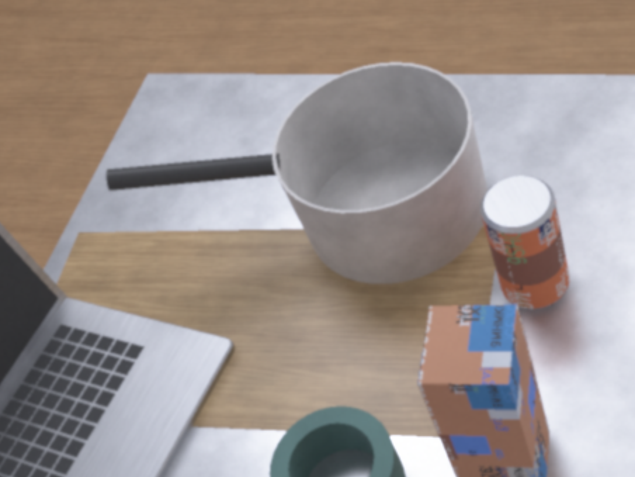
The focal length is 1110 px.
In the actual world, the box seen at column 486, row 403 is how far from the can seen at column 526, row 241 in inches? Round it. Tell me briefly.
Answer: 8 inches or so.
In the actual world, point column 370, row 397 is how far from the pot seen at column 364, row 165 in inches? Round it. Tell me briefly.
Answer: 12 inches or so.
In the actual world, point column 333, row 110 is how far from point column 429, row 80 in inches? Round it. Tell me briefly.
Answer: 4 inches or so.
In the actual world, point column 507, row 26 is how far from point column 332, row 87 in inches? Round it. Tell me briefly.
Answer: 48 inches or so.
In the actual world, point column 342, row 48 is how far from point column 70, row 352 in inches? Round it. Tell me briefly.
Answer: 54 inches or so.
Find the distance between the box seen at column 486, row 403 and the camera. [inches] Round it. Tell me briefly.
Answer: Roughly 31 inches from the viewpoint.
